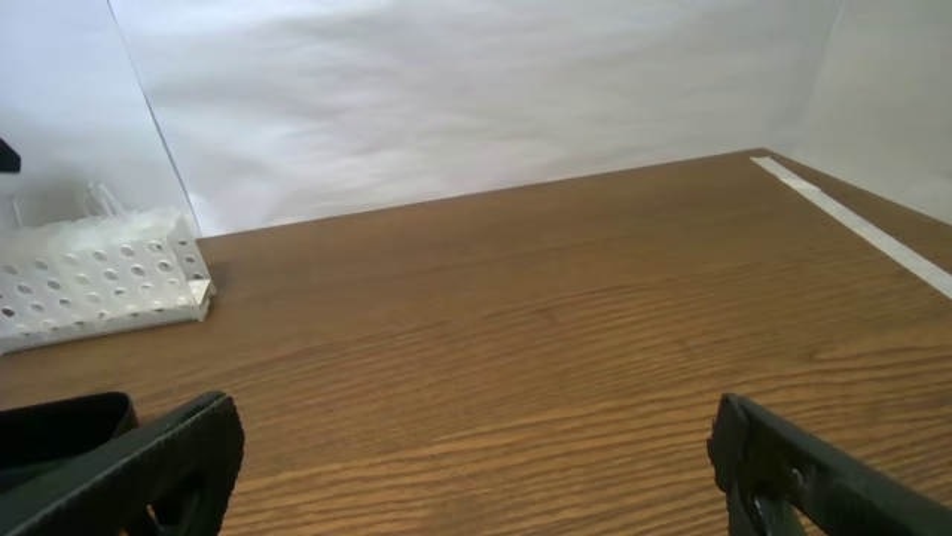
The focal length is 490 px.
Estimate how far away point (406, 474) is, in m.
0.293
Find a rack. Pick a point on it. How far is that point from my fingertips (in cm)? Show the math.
Where the fingertips would meet: at (475, 422), depth ≈ 9.9 cm
Rack: at (97, 276), depth ≈ 41.8 cm
Forward = object depth - fingertip depth = 41.8 - 9.9 = 31.9 cm
Right of the fingertips ≈ -32.5 cm
Down from the fingertips ≈ -2.7 cm
Distance = √(forward² + right² + down²) = √(31.9² + (-32.5)² + (-2.7)²) = 45.6 cm
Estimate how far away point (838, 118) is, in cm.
68.9
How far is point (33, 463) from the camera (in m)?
0.318
